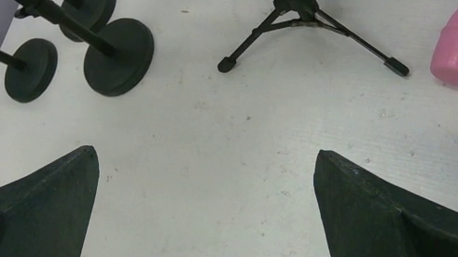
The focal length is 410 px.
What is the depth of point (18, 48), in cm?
68.1
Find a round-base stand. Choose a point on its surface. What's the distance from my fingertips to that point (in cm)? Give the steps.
Where the fingertips would meet: pixel (205, 155), depth ≈ 14.9 cm
Round-base stand: pixel (113, 74), depth ≈ 54.8 cm
Forward = object depth - fingertip depth = 54.8 - 14.9 = 39.9 cm
Right of the fingertips ≈ -13.2 cm
Down from the fingertips ≈ -6.1 cm
Distance = sqrt(forward^2 + right^2 + down^2) = sqrt(39.9^2 + (-13.2)^2 + (-6.1)^2) = 42.5 cm
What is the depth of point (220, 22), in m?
0.506
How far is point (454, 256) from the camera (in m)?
0.064
